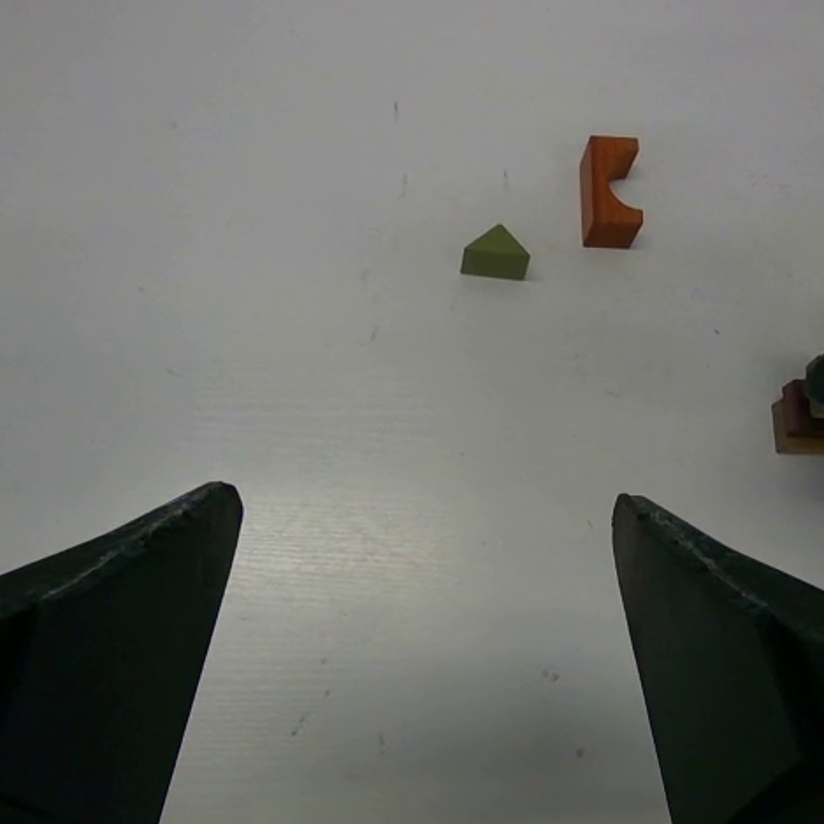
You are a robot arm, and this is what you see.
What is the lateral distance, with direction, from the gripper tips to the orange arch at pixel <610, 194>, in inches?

right: 3.8

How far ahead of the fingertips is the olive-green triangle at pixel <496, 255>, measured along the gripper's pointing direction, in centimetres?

24.4

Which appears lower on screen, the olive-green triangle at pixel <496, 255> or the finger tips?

the finger tips

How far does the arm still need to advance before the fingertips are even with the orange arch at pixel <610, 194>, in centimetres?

28.1

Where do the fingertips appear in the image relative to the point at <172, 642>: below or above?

above

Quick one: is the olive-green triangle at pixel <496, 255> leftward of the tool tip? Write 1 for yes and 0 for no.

0

